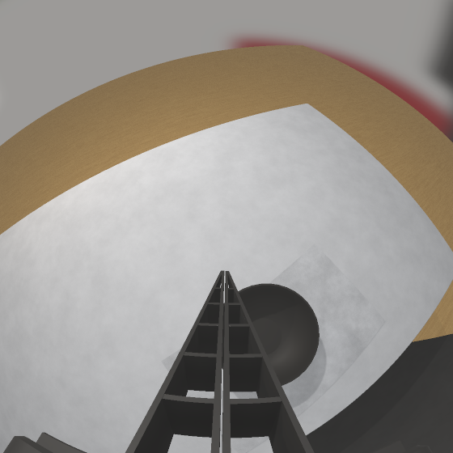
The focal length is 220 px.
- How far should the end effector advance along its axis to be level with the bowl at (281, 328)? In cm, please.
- About 20.4 centimetres.
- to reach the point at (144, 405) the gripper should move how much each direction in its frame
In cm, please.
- Left by 16.0 centimetres, then down by 34.6 centimetres, then forward by 9.9 centimetres.
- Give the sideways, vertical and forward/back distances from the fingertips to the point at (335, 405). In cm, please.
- Right by 21.6 centimetres, then down by 34.7 centimetres, then forward by 8.6 centimetres.
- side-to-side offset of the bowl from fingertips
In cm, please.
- Right by 10.8 centimetres.
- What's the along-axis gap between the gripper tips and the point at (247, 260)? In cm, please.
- About 30.8 centimetres.
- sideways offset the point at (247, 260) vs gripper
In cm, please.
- Right by 4.5 centimetres.
